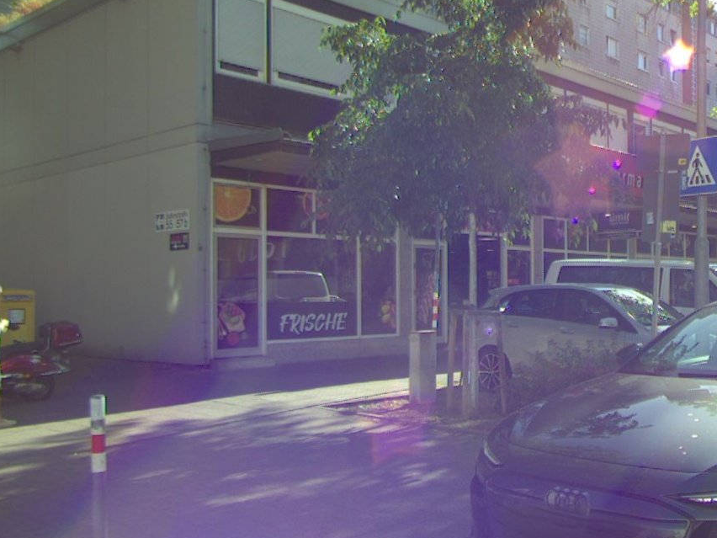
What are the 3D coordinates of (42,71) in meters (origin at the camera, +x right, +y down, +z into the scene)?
(-6.49, -4.00, 19.26)

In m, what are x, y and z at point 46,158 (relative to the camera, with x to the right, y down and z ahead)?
(-6.35, -2.22, 19.09)

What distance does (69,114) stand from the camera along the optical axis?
18.3 m

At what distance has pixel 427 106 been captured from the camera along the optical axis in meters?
9.17

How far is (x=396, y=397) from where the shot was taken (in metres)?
11.1

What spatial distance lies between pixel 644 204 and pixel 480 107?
2166 millimetres

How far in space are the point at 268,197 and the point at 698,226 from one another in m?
16.9

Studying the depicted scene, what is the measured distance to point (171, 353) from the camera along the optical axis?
1513 cm

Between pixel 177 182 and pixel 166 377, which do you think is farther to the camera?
pixel 177 182

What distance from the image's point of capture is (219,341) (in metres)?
15.1

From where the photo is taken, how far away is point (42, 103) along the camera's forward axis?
19.3 metres

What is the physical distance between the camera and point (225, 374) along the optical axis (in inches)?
524

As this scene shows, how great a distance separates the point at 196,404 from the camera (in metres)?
10.4

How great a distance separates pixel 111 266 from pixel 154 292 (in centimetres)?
162

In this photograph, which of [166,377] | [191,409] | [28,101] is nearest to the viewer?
[191,409]

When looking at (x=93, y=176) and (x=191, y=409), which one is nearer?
(x=191, y=409)

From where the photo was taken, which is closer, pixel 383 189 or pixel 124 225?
pixel 383 189

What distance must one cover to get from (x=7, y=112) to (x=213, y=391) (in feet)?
39.3

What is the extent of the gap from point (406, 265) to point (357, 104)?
775cm

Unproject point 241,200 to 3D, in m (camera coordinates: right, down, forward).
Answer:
(-1.97, -1.15, 15.32)

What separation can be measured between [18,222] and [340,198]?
531 inches

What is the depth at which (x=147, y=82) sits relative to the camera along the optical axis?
1588 cm

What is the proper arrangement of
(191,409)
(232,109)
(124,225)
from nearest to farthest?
1. (191,409)
2. (232,109)
3. (124,225)
